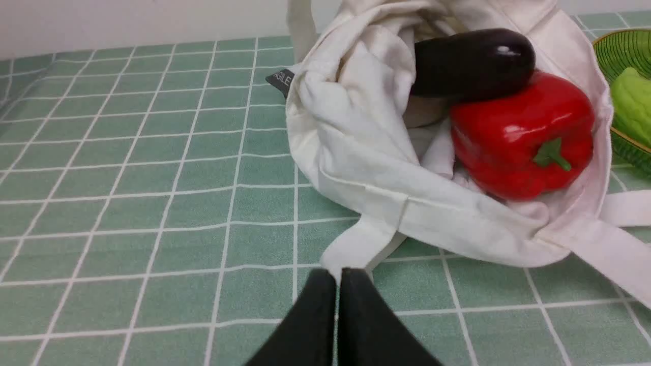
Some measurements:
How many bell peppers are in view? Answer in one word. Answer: One
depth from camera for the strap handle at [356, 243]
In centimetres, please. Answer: 27.7 cm.
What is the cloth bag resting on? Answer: The cloth bag is resting on a green tiled surface with pale grout lines.
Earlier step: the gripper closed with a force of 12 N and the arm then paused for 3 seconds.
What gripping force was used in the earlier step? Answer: The gripper closed with a force of 12 N.
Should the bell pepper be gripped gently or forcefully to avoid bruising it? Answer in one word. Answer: Gently
